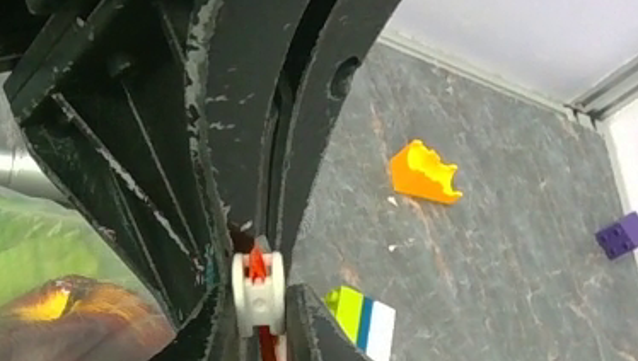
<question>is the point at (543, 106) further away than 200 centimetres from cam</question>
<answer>no</answer>
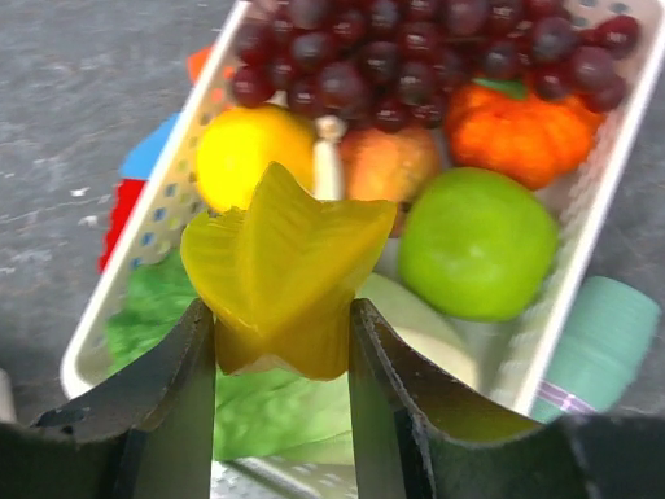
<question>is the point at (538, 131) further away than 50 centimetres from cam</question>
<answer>no</answer>
